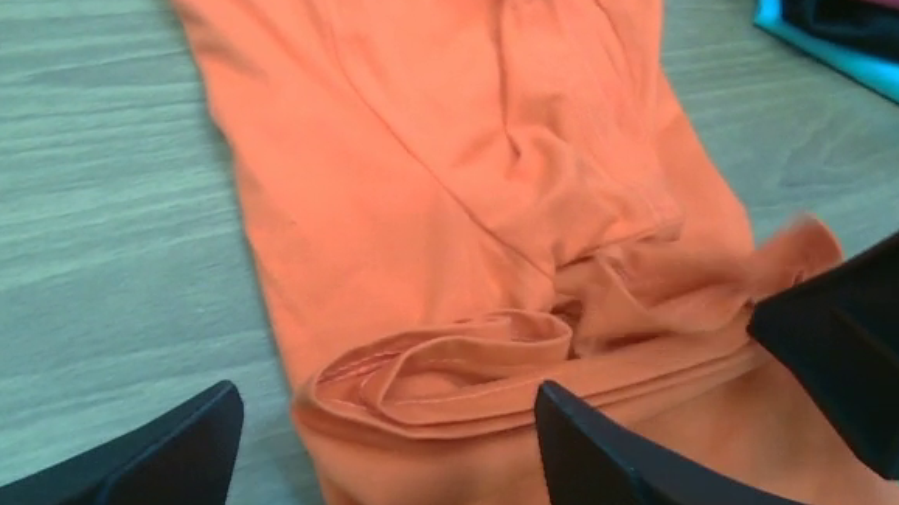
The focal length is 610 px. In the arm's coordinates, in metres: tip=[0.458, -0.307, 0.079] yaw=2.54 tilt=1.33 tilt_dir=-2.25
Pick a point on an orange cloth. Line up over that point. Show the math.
Orange cloth: at (488, 207)
Going straight down, the gripper lands at: (368, 418)
Error right in the picture ~ 0.044 m
Error up in the picture ~ 0.083 m
Picture right, in the arm's axes = (cos(yaw), sin(yaw)) = (cos(2.54), sin(2.54)) = (-0.824, 0.566)
Picture up, in the arm's axes = (-sin(yaw), cos(yaw)) = (-0.566, -0.824)
Move = error right * picture right + error up * picture up = 0.044 * (-0.824, 0.566) + 0.083 * (-0.566, -0.824) = (-0.083, -0.043) m
New position = tip + move = (0.458, -0.307) + (-0.083, -0.043) = (0.375, -0.350) m
Distance to move = sqrt((-0.083)**2 + (-0.043)**2) = 0.093 m
Lined up already (within 0.02 m)? 0.093 >= 0.02, so no
